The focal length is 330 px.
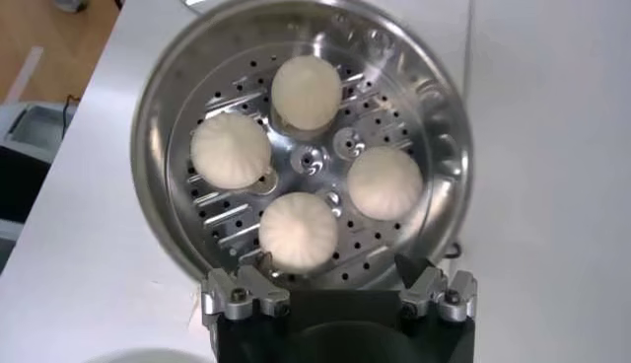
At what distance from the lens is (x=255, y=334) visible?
0.138m

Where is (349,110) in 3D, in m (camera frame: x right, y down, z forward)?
(0.034, -0.084, 0.368)

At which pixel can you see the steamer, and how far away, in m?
(441, 128), 0.323 m

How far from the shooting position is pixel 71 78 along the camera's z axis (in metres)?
1.232

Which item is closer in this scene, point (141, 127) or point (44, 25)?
point (141, 127)

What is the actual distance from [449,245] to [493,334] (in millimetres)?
290

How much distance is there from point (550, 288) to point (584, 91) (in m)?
0.368

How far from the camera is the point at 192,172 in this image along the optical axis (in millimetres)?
331

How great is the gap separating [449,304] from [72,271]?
469mm

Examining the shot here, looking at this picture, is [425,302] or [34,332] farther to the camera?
[34,332]

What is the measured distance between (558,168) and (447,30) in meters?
0.312

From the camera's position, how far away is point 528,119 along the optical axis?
1.847ft

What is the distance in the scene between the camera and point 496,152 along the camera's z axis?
0.538 m

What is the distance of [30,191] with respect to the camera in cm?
81.5

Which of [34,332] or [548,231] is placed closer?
[34,332]

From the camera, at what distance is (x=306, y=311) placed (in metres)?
0.154

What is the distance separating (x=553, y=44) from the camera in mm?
610

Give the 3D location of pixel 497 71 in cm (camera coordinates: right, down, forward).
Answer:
(31.8, -20.3, 57.8)
